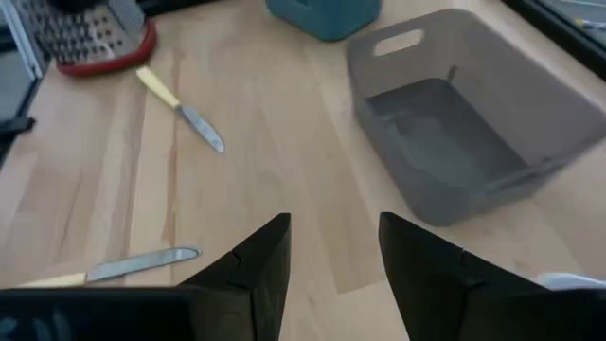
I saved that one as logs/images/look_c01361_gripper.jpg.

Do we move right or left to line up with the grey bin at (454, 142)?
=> right
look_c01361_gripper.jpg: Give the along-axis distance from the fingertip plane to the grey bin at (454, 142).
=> 21.2 centimeters
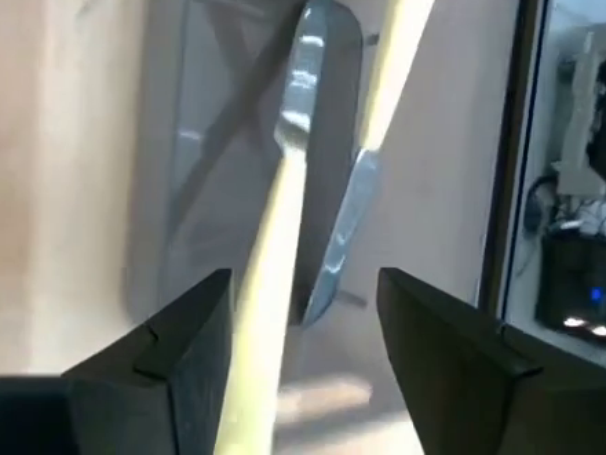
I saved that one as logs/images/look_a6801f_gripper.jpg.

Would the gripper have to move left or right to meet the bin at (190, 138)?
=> left
